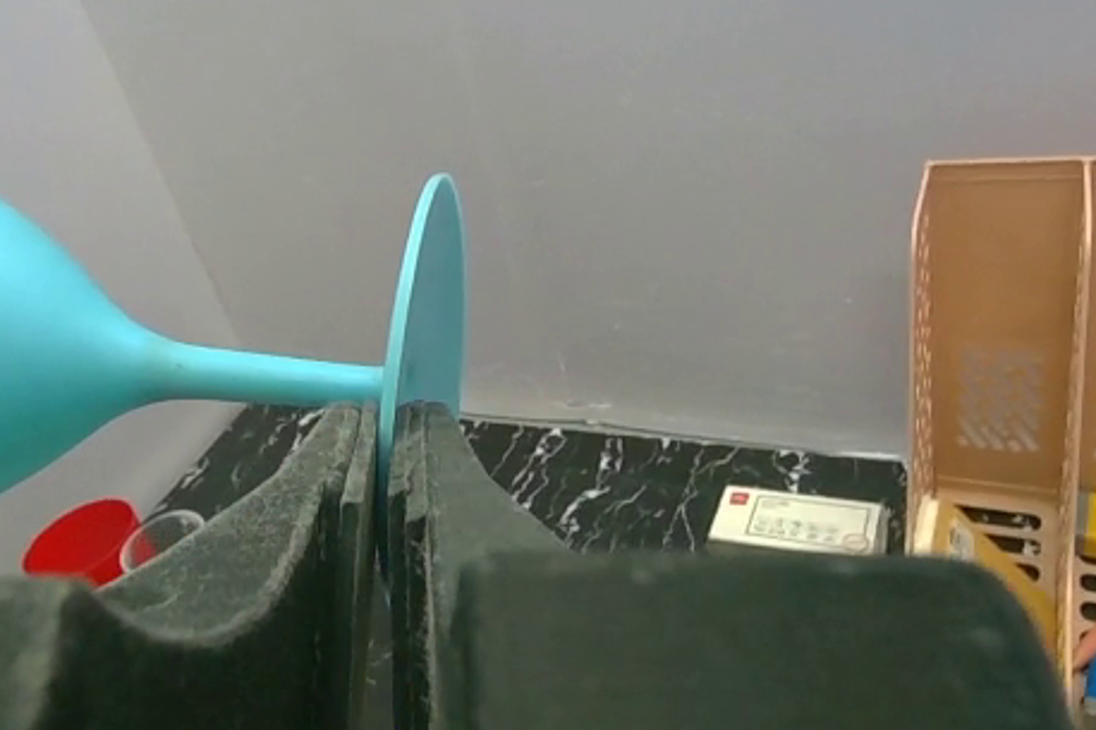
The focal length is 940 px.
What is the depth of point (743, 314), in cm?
76.3
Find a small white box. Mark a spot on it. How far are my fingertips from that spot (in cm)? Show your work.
Where the fingertips would meet: at (383, 419), depth: about 14.9 cm
Small white box: at (754, 518), depth: about 67.9 cm
Ahead = object depth - fingertip depth = 67.9 - 14.9 = 53.0 cm
Right of the fingertips: about 24.0 cm
Down from the fingertips: about 13.2 cm
Straight-line distance = sqrt(ahead^2 + right^2 + down^2) = sqrt(53.0^2 + 24.0^2 + 13.2^2) = 59.7 cm
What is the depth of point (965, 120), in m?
0.608
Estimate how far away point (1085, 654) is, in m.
0.032
